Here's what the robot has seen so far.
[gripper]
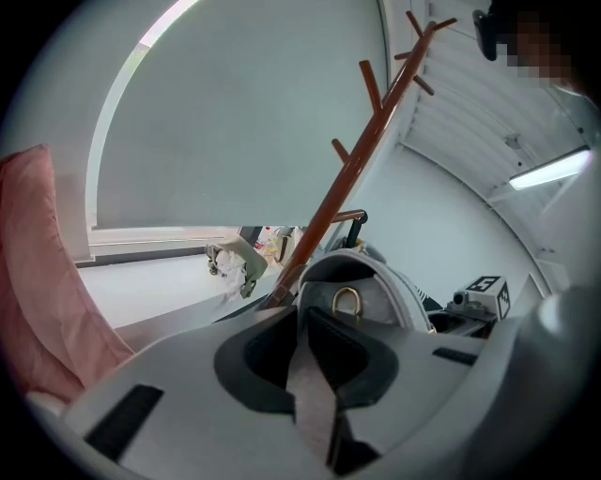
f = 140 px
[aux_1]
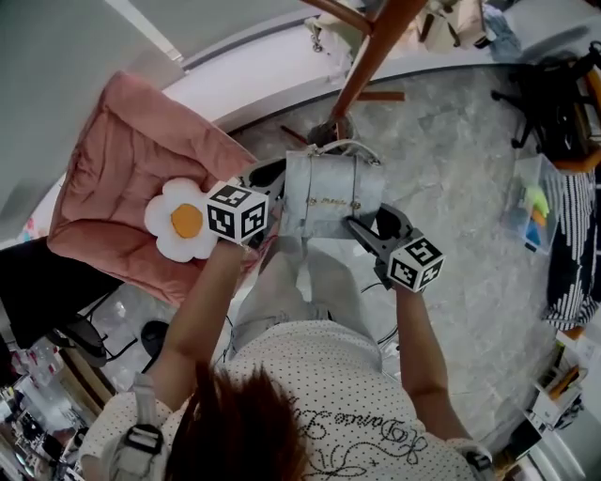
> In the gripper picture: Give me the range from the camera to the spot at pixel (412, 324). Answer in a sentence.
Relative to the camera, the spot at pixel (412, 324) sits at a depth of 69 millimeters.
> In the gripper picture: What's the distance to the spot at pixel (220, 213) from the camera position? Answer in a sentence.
The spot at pixel (220, 213) sits 597 millimeters from the camera.
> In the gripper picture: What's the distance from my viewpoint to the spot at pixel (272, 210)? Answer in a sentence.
The depth of the spot at pixel (272, 210) is 927 millimeters.
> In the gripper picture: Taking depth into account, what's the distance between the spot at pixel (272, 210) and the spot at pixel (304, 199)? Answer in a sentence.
The 3D distance between the spot at pixel (272, 210) and the spot at pixel (304, 199) comes to 374 millimeters.
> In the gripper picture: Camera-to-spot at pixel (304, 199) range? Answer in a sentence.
The spot at pixel (304, 199) sits 1190 millimeters from the camera.
